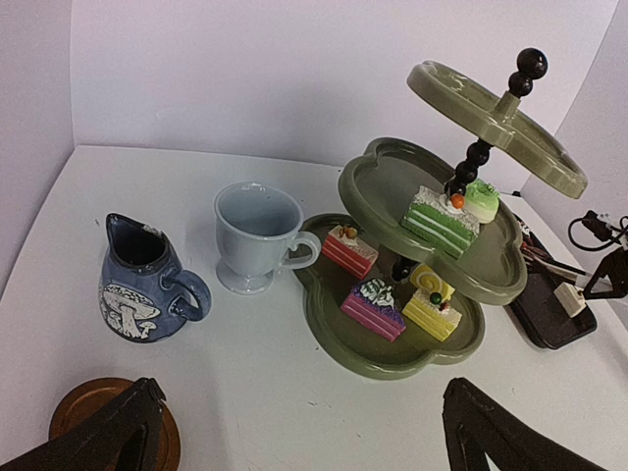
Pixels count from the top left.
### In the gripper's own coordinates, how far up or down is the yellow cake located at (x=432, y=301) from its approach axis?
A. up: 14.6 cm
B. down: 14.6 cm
B

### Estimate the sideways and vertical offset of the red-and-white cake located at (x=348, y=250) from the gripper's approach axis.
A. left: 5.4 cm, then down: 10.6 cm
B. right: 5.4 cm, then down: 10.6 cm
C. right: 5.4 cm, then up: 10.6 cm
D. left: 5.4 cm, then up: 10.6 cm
B

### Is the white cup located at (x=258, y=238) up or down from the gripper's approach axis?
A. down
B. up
A

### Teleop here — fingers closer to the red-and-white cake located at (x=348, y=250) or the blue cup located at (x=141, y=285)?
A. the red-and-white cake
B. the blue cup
B

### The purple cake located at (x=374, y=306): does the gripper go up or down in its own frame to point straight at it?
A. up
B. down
B

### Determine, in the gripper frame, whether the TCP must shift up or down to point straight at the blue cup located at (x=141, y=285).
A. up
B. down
B

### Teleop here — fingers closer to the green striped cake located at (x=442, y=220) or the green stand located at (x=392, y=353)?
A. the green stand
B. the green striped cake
B

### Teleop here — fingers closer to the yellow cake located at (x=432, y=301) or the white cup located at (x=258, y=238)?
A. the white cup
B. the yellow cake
A

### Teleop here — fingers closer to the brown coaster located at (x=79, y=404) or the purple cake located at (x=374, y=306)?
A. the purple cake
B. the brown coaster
B

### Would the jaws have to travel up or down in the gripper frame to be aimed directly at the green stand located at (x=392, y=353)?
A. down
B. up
A

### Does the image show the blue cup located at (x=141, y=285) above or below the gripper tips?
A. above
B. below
A

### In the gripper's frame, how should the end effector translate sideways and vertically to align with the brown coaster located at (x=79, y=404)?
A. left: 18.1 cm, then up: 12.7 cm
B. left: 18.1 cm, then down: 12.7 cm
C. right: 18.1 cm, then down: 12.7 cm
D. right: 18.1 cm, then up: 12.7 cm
B

